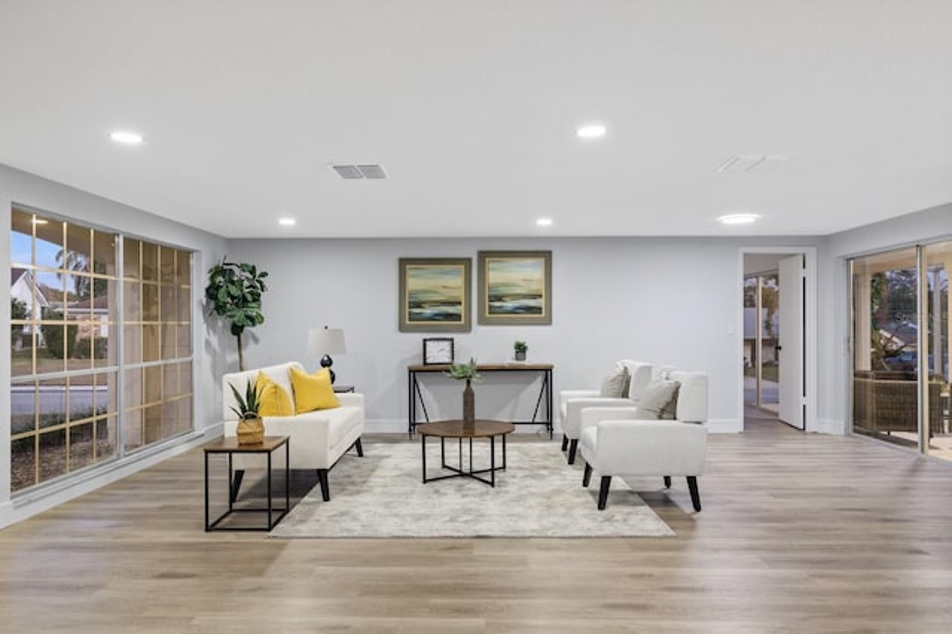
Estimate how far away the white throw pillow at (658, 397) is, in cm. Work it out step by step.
Edges: (640, 399), (677, 399)
True size ~ 25.6 cm
Size in the image = 677 - 640 = 37 px
Focal length ~ 600 px
Depth = focal length * true size / size in the image = 600 * 25.6 / 37 = 415.1 cm
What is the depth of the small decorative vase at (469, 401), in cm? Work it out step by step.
Edges: (469, 379), (469, 429)
True size ~ 40.1 cm
Size in the image = 429 - 379 = 50 px
Depth = focal length * true size / size in the image = 600 * 40.1 / 50 = 481.2 cm
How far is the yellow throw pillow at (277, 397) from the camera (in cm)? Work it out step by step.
Edges: (261, 371), (261, 417)
True size ~ 32.7 cm
Size in the image = 417 - 371 = 46 px
Depth = focal length * true size / size in the image = 600 * 32.7 / 46 = 426.5 cm
